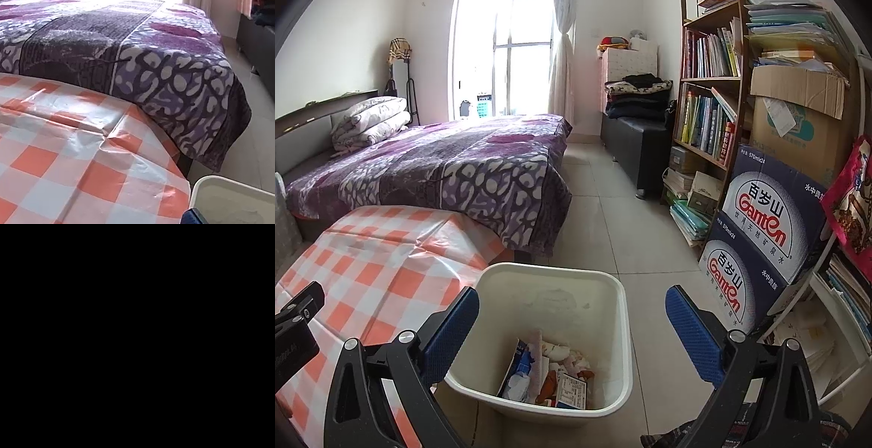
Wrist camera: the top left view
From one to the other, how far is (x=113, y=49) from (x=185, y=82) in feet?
0.610

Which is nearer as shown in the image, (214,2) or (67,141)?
(67,141)

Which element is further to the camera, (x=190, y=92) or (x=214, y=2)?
(x=214, y=2)

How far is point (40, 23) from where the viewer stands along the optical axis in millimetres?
728

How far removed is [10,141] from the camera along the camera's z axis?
1.277ft

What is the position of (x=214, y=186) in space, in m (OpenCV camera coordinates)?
(0.124, 0.111, 0.382)

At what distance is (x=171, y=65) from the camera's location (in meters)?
0.584

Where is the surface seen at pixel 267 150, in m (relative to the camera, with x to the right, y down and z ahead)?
(0.546, 0.137, 0.961)

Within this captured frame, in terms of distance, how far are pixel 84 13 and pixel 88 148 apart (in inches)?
29.09

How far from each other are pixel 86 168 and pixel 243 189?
0.812 ft

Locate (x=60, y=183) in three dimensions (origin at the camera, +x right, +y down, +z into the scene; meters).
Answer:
(-0.103, 0.097, 0.327)

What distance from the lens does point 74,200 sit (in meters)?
0.307

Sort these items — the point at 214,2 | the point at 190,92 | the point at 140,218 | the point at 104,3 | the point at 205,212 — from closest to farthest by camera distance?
1. the point at 140,218
2. the point at 205,212
3. the point at 190,92
4. the point at 104,3
5. the point at 214,2

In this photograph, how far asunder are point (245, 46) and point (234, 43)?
0.413 m

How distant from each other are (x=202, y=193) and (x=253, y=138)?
2.478 ft

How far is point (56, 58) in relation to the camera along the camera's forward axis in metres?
0.614

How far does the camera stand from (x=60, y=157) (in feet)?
1.221

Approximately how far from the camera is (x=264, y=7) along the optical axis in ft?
5.033

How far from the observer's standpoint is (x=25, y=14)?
983mm

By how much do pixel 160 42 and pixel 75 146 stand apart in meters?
0.402

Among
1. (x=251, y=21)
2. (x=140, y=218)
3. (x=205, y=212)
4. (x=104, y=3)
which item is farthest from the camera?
(x=251, y=21)

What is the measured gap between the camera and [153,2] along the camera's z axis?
1.684 meters

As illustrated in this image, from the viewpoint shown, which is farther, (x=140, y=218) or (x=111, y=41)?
(x=111, y=41)
